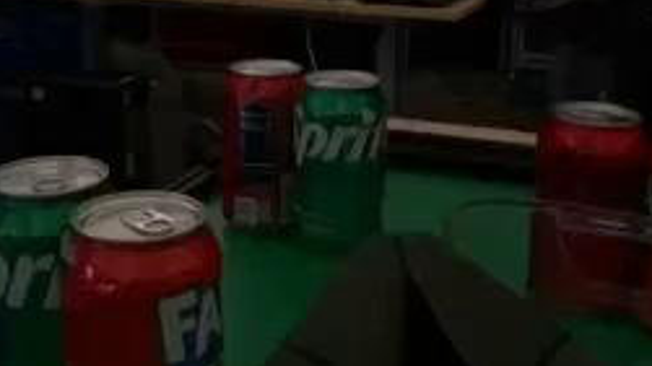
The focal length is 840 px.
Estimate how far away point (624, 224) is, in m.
0.489
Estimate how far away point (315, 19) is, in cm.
262.1
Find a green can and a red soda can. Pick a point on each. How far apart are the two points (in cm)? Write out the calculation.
Green can: at (338, 110), depth ≈ 57.6 cm
Red soda can: at (593, 138), depth ≈ 49.0 cm
Gap in the image plane ≈ 14.7 cm
Depth gap = 57.6 - 49.0 = 8.6 cm
Distance = √(gap in the image plane² + depth gap²) = √(14.7² + 8.6²) = 17.0 cm
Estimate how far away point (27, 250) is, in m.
0.361
